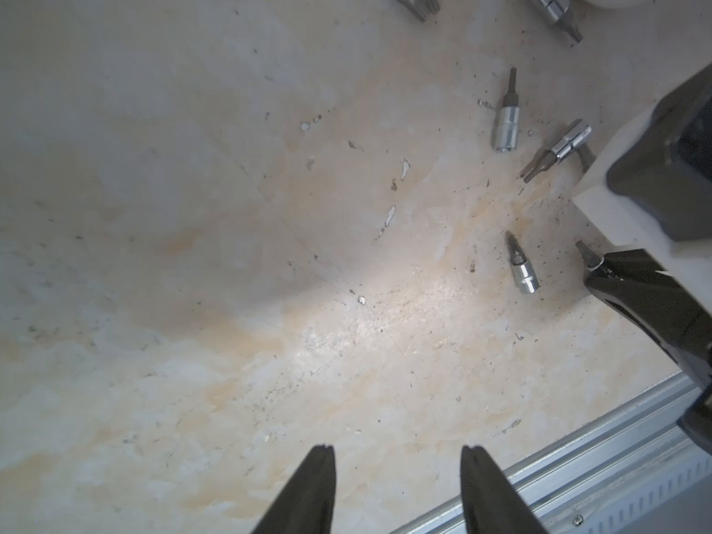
distance camera to the spot at pixel (432, 462) - 19.3 cm.
distance camera to the spot at pixel (528, 254) - 16.8 cm.
distance camera to the spot at pixel (373, 433) - 18.0 cm.
distance camera to the spot at pixel (163, 345) - 14.9 cm.
distance camera to the spot at pixel (302, 229) - 14.6 cm.
